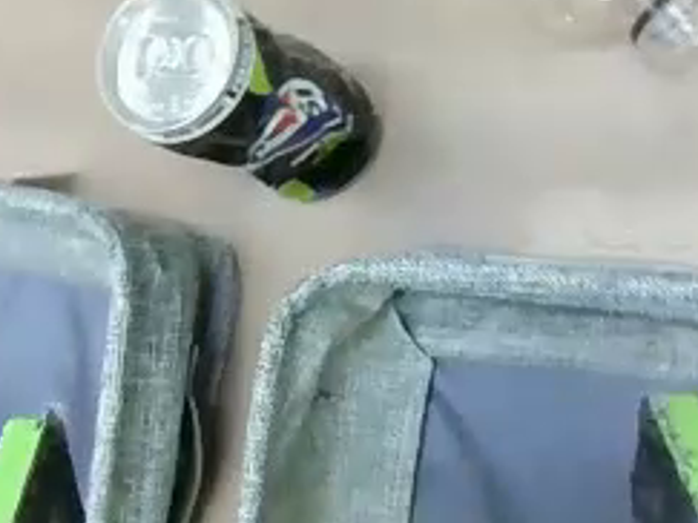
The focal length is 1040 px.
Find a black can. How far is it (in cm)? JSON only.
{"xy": [199, 79], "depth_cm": 33.0}
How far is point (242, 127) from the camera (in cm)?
34.6
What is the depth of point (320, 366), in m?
0.373
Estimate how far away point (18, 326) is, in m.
0.473
